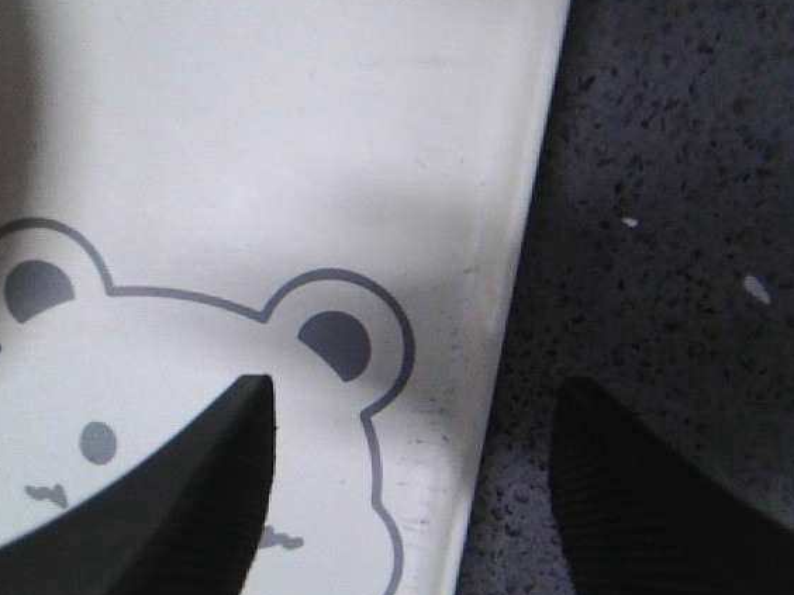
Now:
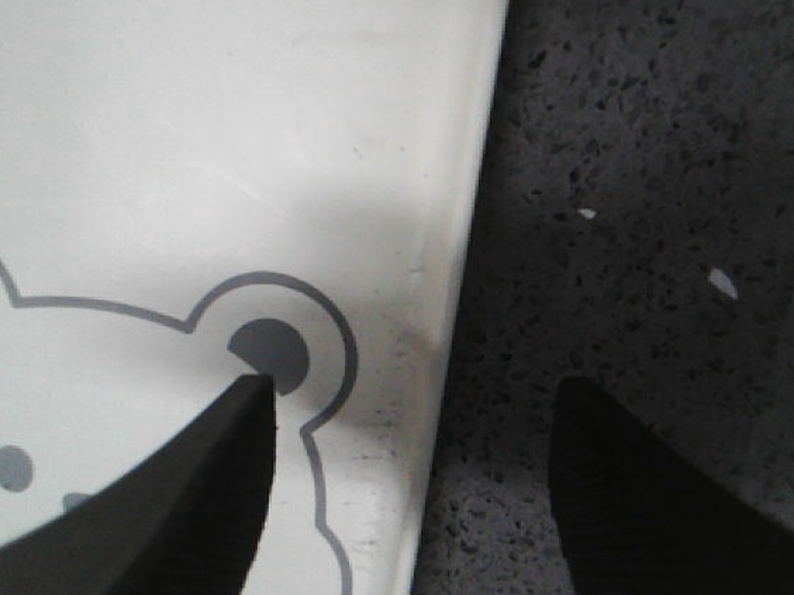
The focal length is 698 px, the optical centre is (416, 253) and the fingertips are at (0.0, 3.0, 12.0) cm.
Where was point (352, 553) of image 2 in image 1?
[404, 531]
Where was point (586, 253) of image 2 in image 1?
[628, 259]
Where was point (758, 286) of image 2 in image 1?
[789, 292]
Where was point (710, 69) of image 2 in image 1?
[746, 94]
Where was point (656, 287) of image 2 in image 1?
[694, 291]
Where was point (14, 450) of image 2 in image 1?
[100, 426]
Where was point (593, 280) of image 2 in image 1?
[634, 284]
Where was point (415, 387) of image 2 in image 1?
[468, 378]
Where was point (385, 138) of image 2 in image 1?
[446, 150]
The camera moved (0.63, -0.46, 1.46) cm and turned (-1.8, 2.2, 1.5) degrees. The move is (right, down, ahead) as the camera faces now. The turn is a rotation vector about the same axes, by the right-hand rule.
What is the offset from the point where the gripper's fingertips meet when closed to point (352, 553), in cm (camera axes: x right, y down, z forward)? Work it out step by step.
Same point in image 1: (404, 531)
Lens distortion: small
With the camera's turn undone = (404, 531) rotated by (1.8, -2.2, -1.5) degrees = (384, 507)
Parallax in y = 507 - 553 = -46 px
Pixels from centre = 507 - 253 = 254 px
Depth = (focal length · move down - pixels from centre · move ahead) / parallax = (698 · (-0.46) - 254 · 1.46) / (-46) = (-321.08 - 370.84) / (-46) = -691.92 / (-46) = 15.0 cm
Right of the camera = (x - centre x) · depth / focal length = (352 - 416) · 15.0 / 698 = -1.4 cm
Down from the camera = (y - centre y) · depth / focal length = (553 - 253) · 15.0 / 698 = 6.4 cm
Offset = (right, down, depth) - fingertips = (-1.4, 6.4, 15.0) - (0.0, 3.0, 12.0) = (-1.4, 3.4, 3.0) cm
Is that point where the fingertips would close? no
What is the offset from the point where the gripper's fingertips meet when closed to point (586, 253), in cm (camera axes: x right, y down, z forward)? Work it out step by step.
Same point in image 1: (628, 259)
Lens distortion: small
With the camera's turn undone = (628, 259) rotated by (1.8, -2.2, -1.5) degrees = (599, 232)
Parallax in y = 232 - 253 = -21 px
Pixels from centre = 232 - 253 = -21 px
Depth = (focal length · move down - pixels from centre · move ahead) / parallax = (698 · (-0.46) - (-21) · 1.46) / (-21) = (-321.08 - (-30.66)) / (-21) = -290.42 / (-21) = 13.8 cm
Right of the camera = (x - centre x) · depth / focal length = (586 - 416) · 13.8 / 698 = 3.4 cm
Down from the camera = (y - centre y) · depth / focal length = (253 - 253) · 13.8 / 698 = 0.0 cm
Offset = (right, down, depth) - fingertips = (3.4, 0.0, 13.8) - (0.0, 3.0, 12.0) = (3.4, -3.0, 1.8) cm
Is that point where the fingertips would close? no
